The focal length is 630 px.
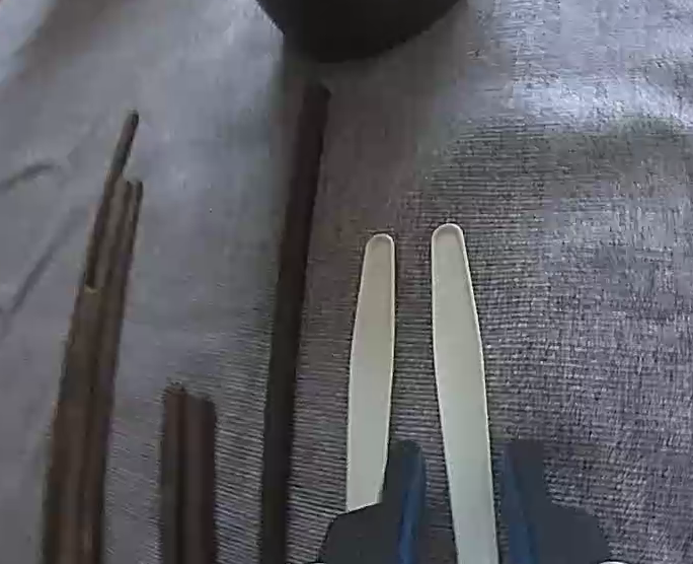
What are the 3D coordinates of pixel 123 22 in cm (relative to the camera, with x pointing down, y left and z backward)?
(-13.4, 12.2, -29.4)

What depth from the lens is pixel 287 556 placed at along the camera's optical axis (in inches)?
5.59

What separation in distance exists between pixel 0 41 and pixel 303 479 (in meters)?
0.438

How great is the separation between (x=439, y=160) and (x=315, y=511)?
3.73 inches

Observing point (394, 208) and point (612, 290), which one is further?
point (394, 208)

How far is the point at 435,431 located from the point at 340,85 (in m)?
0.113

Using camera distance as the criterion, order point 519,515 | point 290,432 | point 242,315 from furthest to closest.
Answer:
point 242,315 → point 290,432 → point 519,515

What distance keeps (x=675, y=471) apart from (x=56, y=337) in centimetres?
21.0

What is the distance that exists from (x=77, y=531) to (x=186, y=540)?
51 millimetres

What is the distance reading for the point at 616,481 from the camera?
11.2cm

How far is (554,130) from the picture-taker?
149mm

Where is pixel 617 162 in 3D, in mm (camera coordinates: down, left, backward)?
(-29, -64, -137)

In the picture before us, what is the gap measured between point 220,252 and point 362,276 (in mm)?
52

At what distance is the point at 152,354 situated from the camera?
189 millimetres

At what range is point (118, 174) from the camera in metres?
0.235

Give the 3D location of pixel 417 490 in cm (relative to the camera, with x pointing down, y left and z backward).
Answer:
(3.7, -1.2, -10.6)

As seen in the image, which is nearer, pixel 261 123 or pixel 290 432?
pixel 290 432

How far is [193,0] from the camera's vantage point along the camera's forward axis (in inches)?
10.41

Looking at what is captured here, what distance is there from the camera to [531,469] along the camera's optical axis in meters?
0.107

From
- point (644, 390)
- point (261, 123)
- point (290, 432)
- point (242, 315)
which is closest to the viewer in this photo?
point (644, 390)

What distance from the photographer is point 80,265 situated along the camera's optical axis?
22.6cm

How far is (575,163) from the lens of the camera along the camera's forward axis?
14.2 cm

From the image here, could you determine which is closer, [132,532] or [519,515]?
[519,515]
